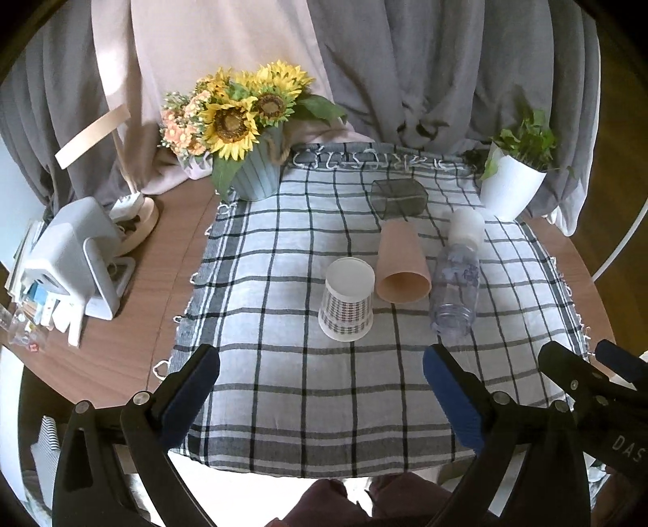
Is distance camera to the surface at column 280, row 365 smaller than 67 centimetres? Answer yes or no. Yes.
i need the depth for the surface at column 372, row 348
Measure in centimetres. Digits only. 30.4
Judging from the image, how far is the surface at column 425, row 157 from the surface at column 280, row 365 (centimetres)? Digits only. 56.3
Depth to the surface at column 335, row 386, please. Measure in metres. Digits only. 0.278
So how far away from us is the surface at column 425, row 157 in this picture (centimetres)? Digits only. 53.1
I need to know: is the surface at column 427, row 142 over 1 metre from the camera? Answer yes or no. No.
